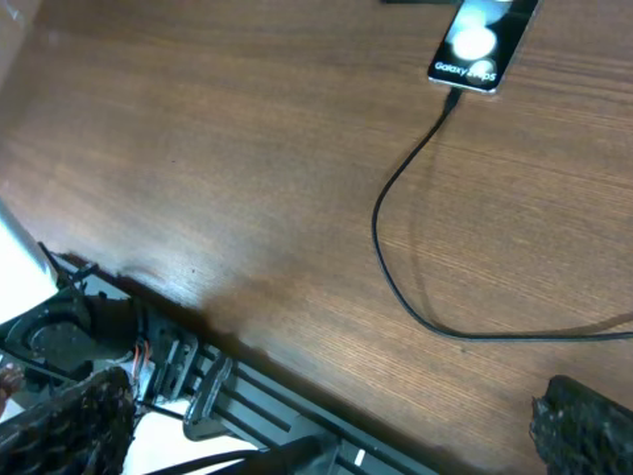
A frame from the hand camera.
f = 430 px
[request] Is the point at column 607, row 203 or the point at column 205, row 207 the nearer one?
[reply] It looks like the point at column 607, row 203 is nearer.
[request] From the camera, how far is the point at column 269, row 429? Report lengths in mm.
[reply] Roughly 386 mm from the viewpoint.
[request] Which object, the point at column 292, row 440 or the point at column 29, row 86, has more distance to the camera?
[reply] The farther one is the point at column 29, row 86.
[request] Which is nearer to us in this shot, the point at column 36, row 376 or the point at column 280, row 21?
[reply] That's the point at column 36, row 376.
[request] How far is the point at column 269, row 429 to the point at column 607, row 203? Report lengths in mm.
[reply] About 339 mm.
